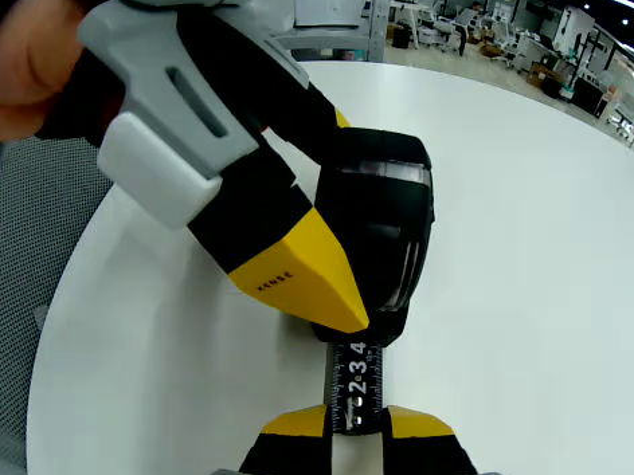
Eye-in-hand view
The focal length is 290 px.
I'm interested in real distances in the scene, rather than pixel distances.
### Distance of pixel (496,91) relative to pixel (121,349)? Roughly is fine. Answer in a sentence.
The vector from pixel (121,349) to pixel (496,91) has a length of 61 centimeters.

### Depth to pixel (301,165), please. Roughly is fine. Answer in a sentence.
From the look of it, pixel (301,165) is 23 centimeters from the camera.

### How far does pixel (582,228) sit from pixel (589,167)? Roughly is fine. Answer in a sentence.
Pixel (582,228) lies at a distance from pixel (589,167) of about 18 centimeters.

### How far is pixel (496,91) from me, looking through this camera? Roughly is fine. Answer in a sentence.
Pixel (496,91) appears at a camera distance of 39 centimeters.

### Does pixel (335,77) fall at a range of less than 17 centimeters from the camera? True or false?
false

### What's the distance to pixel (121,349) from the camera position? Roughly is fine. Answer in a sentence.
The estimated depth of pixel (121,349) from the camera is 14 centimeters.

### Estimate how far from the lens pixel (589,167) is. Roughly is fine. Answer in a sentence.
In this image, the depth of pixel (589,167) is roughly 26 centimeters.

